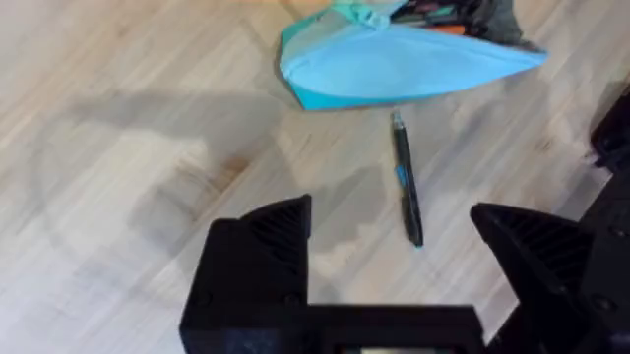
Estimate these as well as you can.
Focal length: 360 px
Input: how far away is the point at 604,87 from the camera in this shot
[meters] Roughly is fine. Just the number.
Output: 0.46
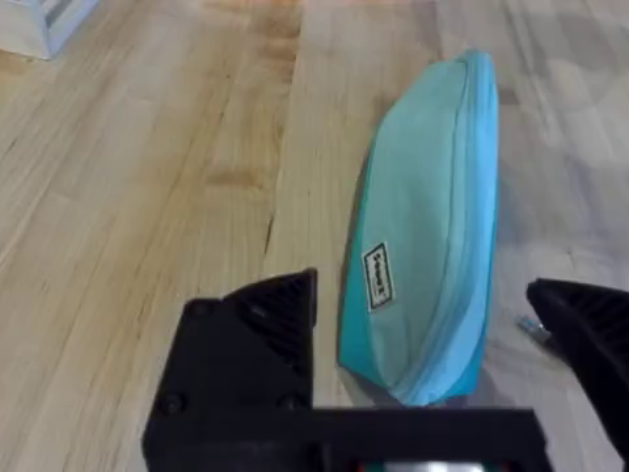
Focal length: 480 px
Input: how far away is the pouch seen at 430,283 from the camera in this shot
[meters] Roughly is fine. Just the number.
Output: 0.21
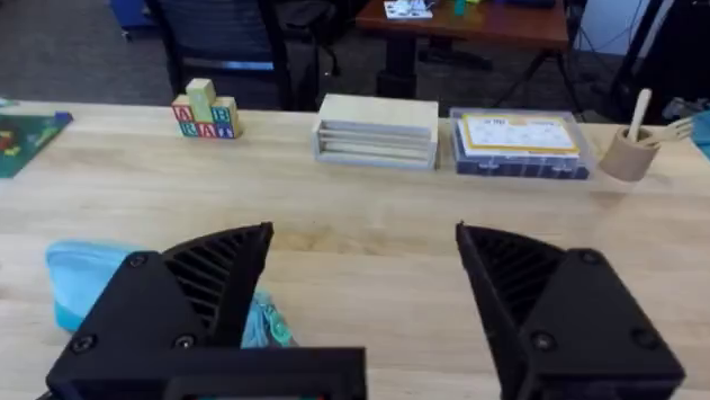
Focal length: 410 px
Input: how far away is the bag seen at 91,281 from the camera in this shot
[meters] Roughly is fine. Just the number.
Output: 0.39
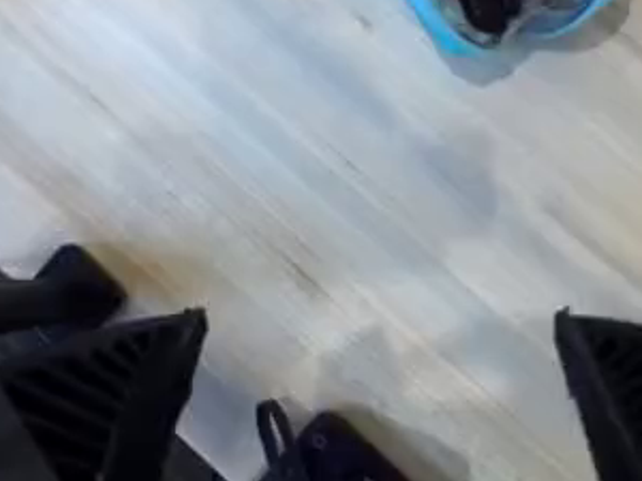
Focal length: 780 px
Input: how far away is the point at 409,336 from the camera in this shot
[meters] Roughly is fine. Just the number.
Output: 0.41
